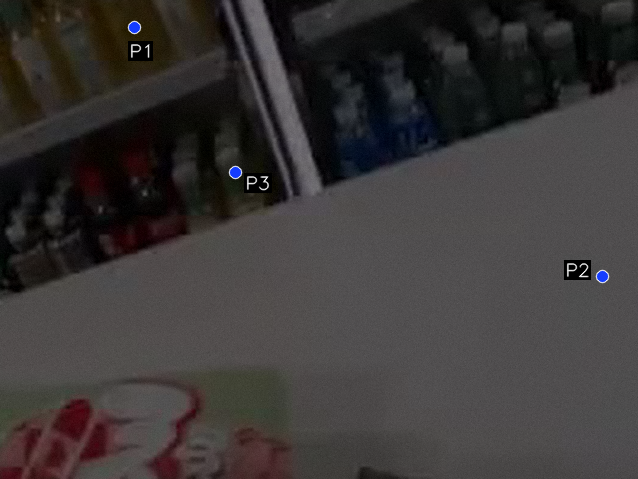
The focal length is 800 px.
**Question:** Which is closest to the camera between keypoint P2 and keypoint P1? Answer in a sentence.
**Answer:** Keypoint P2 is closest.

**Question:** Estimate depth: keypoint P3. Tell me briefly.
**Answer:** 122.4 cm or so.

